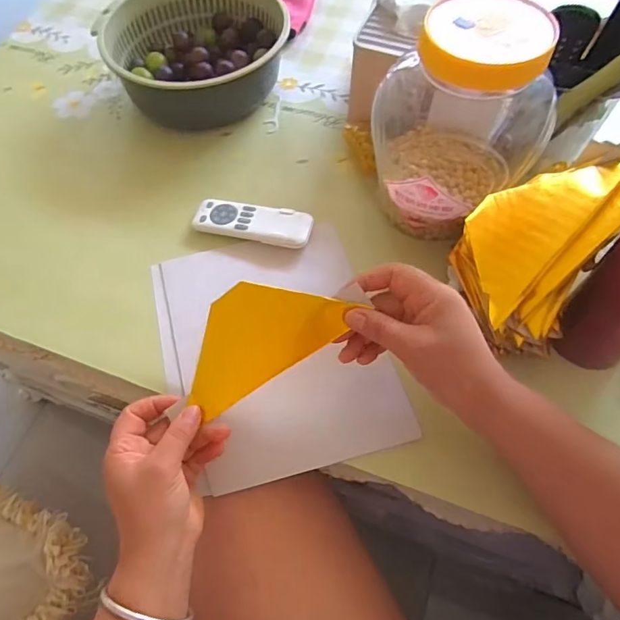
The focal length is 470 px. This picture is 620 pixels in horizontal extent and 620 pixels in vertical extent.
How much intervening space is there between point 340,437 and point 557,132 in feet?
1.224

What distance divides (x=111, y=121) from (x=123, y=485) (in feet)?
1.587

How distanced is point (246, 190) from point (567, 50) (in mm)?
342

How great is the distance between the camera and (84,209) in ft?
1.720

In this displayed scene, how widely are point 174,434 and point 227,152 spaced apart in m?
0.375

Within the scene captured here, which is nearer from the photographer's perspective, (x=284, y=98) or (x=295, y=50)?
(x=284, y=98)

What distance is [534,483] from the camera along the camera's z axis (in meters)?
0.336

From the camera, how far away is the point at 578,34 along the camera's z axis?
1.557 ft

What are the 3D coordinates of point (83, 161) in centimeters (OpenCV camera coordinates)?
(-27.6, -18.0, 56.2)

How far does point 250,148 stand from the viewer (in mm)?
586

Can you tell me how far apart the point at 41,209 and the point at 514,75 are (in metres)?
0.479

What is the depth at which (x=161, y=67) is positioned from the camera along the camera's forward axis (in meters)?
0.629

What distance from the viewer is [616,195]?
398 mm

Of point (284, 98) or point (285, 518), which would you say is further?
point (284, 98)

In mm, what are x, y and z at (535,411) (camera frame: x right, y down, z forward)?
(153, 70, 330)

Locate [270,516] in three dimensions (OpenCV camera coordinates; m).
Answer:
(-0.035, 0.181, 0.397)

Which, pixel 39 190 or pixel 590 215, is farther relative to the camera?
pixel 39 190

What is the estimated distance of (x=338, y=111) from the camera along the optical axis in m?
0.621

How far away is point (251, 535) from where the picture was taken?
389mm

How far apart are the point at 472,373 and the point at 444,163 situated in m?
0.255

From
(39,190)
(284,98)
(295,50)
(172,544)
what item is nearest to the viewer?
(172,544)

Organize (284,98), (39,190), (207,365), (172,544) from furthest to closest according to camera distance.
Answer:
1. (284,98)
2. (39,190)
3. (207,365)
4. (172,544)

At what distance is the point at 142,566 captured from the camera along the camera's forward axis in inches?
11.97
